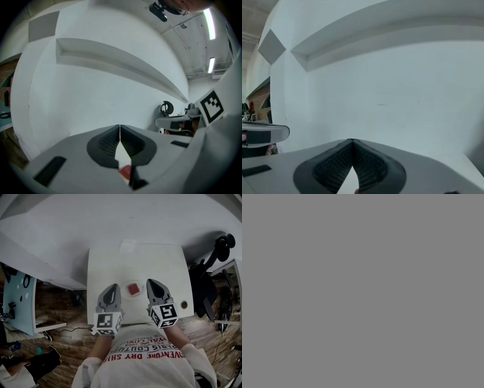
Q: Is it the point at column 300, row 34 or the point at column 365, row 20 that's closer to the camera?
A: The point at column 365, row 20.
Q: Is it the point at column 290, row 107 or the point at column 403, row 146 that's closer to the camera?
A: The point at column 403, row 146.
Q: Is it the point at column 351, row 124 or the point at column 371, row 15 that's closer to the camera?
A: The point at column 371, row 15.
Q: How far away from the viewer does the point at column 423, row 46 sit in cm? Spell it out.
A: Thirty-eight centimetres.
